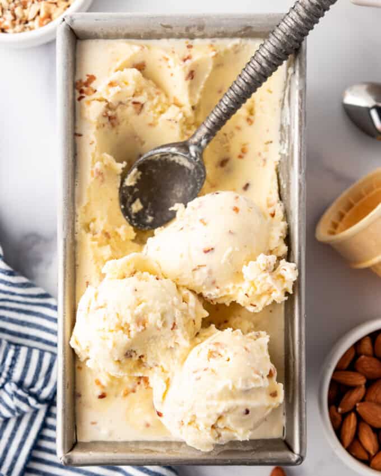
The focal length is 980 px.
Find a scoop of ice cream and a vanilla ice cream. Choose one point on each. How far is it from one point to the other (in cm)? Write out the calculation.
Scoop of ice cream: at (223, 252), depth ≈ 48.6 cm
Vanilla ice cream: at (234, 161), depth ≈ 52.2 cm
Gap across the image ≈ 4.8 cm
Depth gap = 52.2 - 48.6 = 3.6 cm
Total distance = √(gap across the image² + depth gap²) = √(4.8² + 3.6²) = 6.0 cm
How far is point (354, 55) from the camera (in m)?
0.572
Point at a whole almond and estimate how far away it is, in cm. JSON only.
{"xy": [348, 429], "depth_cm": 55.7}
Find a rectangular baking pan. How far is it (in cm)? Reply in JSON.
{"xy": [66, 245], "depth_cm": 49.2}
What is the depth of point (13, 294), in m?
0.569
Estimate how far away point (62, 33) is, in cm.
49.4
